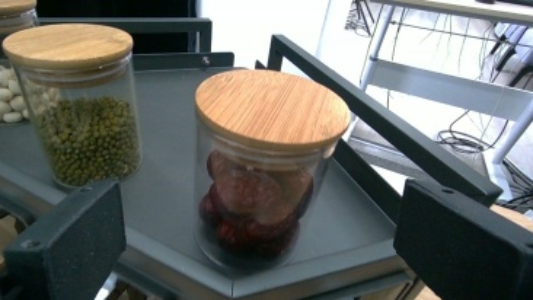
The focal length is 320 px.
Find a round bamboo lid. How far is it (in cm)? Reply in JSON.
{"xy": [267, 108], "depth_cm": 12.9}
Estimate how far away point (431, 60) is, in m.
2.384
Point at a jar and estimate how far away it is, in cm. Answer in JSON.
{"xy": [69, 58], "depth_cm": 14.9}
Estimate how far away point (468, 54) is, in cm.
257.6
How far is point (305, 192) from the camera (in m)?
0.134
